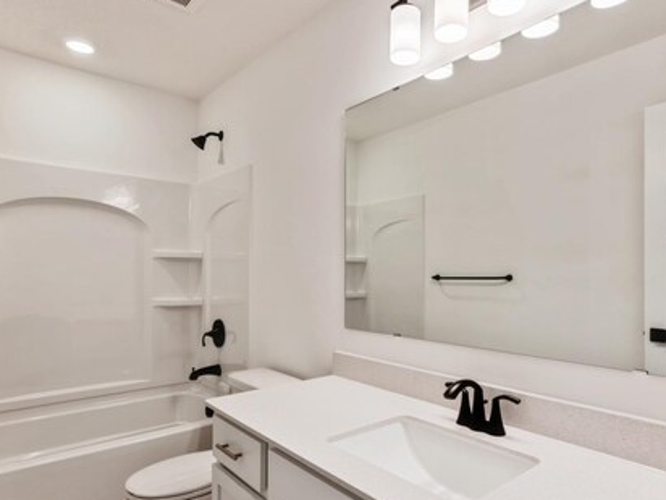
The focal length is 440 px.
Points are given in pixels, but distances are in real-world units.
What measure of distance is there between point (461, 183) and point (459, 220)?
0.13 metres

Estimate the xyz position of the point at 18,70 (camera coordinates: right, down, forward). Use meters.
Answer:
(-1.84, -1.05, 2.77)

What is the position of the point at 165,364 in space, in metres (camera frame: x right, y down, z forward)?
(-1.17, 0.82, 3.16)

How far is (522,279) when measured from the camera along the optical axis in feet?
4.15

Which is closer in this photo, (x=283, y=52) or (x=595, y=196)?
(x=595, y=196)

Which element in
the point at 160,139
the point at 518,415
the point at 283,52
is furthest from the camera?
the point at 160,139

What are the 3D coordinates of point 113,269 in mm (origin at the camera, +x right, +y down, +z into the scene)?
(-1462, 138, 3063)

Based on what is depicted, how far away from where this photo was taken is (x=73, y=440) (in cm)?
276

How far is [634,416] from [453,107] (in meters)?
1.07

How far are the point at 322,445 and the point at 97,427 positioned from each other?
2.32m

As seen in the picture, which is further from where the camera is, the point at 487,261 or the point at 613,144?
the point at 487,261

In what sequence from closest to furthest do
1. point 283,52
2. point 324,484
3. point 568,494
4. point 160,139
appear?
point 568,494, point 324,484, point 283,52, point 160,139

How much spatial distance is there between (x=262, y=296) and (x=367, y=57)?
4.56ft

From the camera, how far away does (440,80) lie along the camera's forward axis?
60.8 inches

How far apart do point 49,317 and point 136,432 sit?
2.97 ft

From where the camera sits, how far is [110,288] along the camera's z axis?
9.98 feet

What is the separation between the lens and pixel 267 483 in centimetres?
125

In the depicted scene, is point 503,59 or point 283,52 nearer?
point 503,59

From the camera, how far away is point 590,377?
43.2 inches

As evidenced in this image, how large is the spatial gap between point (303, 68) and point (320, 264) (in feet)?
3.32

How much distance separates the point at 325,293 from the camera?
2.05 m

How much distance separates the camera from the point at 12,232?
2756 millimetres

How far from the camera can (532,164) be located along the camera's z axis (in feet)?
4.14
